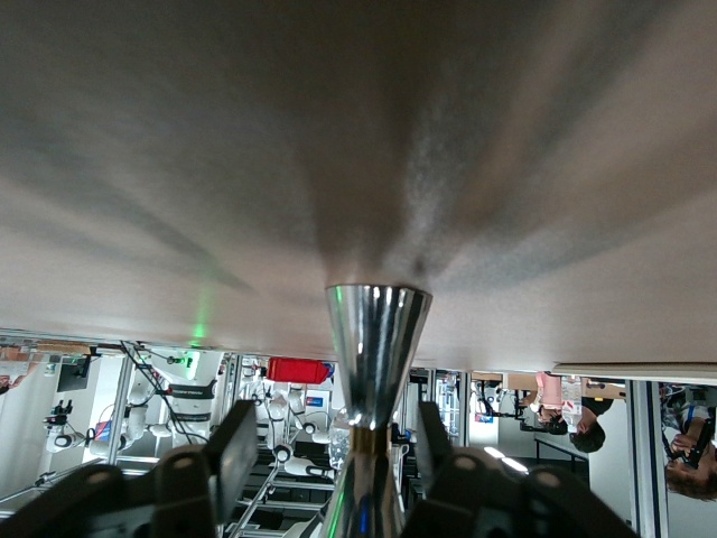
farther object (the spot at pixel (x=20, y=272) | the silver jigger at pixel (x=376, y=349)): The spot at pixel (x=20, y=272).
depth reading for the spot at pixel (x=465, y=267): 120 millimeters.
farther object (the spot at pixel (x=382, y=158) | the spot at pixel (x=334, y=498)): The spot at pixel (x=334, y=498).
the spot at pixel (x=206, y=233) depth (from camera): 104 millimeters.
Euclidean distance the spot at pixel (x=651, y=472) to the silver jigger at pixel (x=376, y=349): 808 millimeters.
